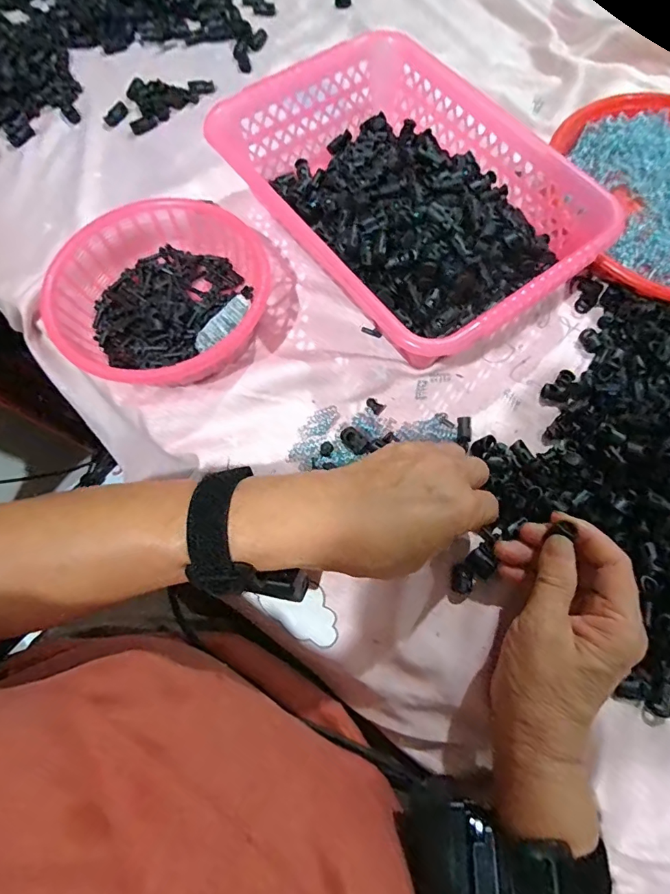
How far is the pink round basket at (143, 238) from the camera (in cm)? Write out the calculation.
Endpoints: (40, 291), (271, 291)
Physical span ≈ 19.2 cm
Span in the image = 271 − 40 = 231 px
Focal length ≈ 450 px
Depth = focal length × physical span / span in the image = 450 × 19.2 / 231 = 37.4 cm
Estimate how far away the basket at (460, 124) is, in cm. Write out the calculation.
Endpoints: (307, 58), (538, 304)
Physical span ≈ 29.8 cm
Span in the image = √((538 − 307)² + (304 − 58)²) = 337 px
Depth = focal length × physical span / span in the image = 450 × 29.8 / 337 = 39.8 cm
